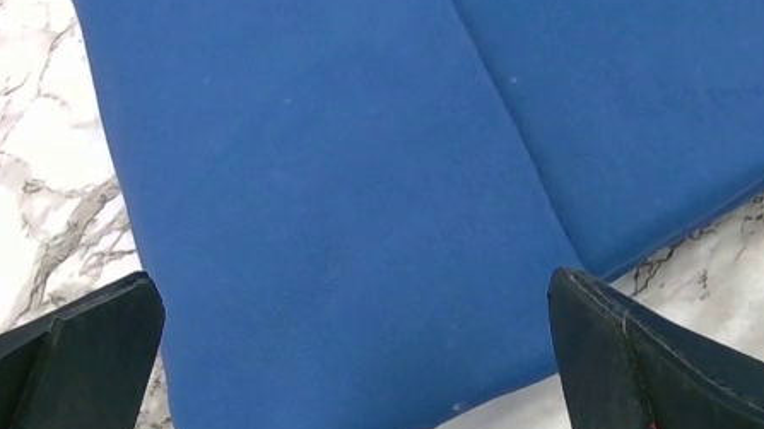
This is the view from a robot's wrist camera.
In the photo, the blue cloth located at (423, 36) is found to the right of the gripper.
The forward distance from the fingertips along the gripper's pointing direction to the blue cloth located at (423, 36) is 12.8 cm.
